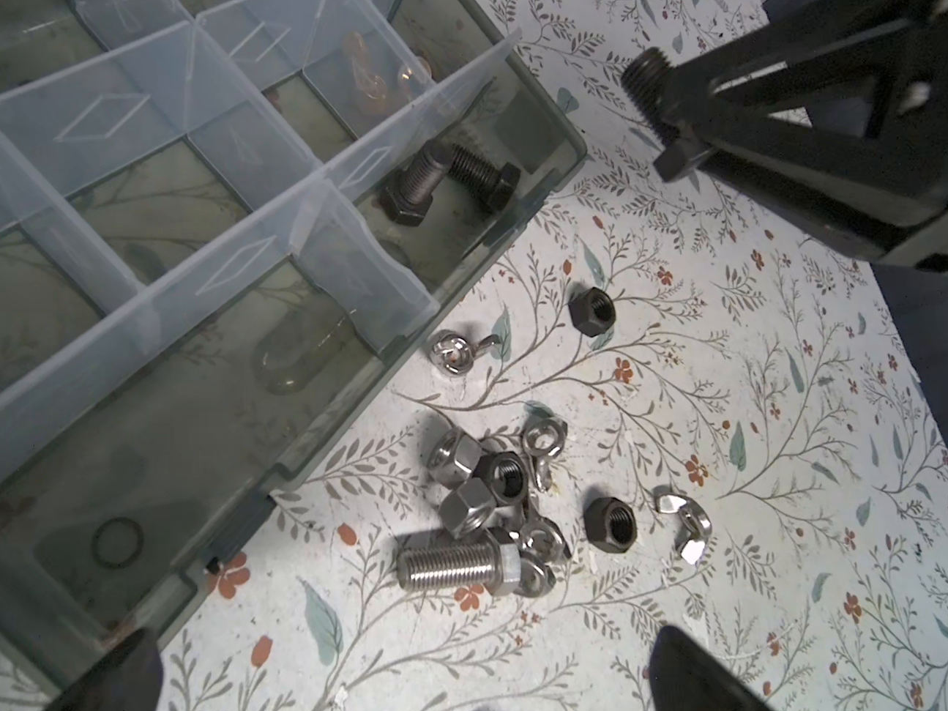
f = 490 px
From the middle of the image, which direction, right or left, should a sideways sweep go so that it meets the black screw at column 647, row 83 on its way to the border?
right
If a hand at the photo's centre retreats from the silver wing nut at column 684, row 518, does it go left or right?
left
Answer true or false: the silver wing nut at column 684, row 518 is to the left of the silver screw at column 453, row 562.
false
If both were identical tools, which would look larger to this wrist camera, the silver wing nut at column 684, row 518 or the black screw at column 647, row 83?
the black screw
